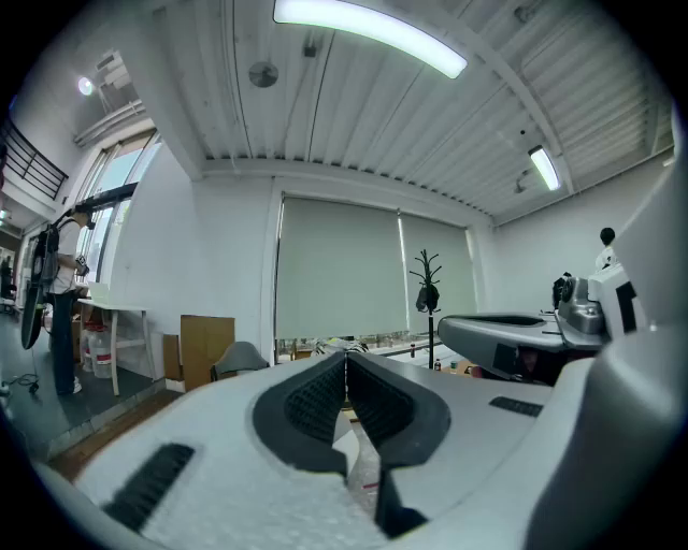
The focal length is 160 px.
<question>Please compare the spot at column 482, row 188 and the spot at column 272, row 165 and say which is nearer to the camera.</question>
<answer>spot at column 272, row 165</answer>
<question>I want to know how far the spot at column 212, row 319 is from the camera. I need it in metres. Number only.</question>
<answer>1.33</answer>
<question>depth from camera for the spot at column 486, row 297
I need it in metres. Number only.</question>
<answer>2.50</answer>
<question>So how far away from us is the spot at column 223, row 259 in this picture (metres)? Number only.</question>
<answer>1.48</answer>
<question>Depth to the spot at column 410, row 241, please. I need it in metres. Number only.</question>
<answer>2.38</answer>
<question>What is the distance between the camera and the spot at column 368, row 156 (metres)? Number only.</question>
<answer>1.72</answer>
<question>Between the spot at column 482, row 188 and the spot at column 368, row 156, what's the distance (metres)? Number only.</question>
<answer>2.14</answer>
